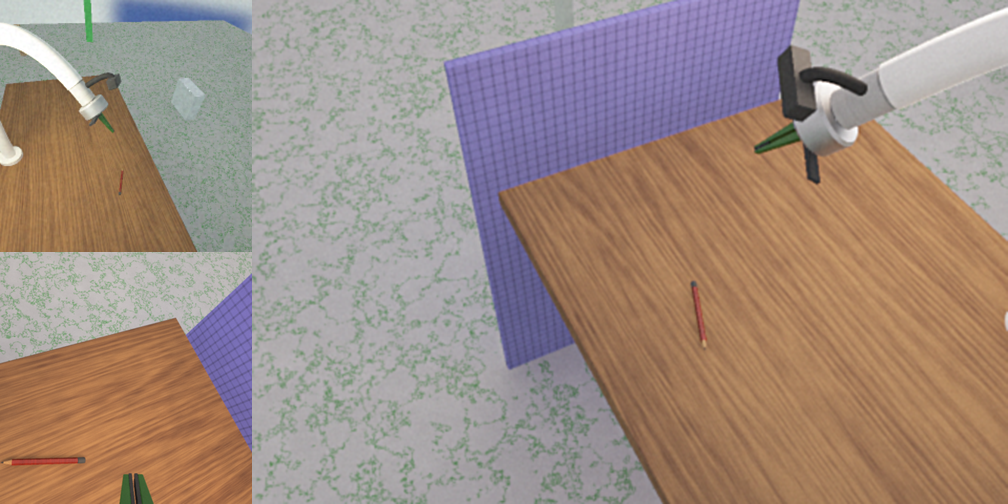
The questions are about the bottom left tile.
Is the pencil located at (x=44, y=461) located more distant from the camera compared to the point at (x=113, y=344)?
no
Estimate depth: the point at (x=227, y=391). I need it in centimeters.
about 73.4 centimeters
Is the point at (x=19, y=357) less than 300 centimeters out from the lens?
yes
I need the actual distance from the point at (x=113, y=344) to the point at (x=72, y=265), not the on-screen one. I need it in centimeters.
about 123.5 centimeters
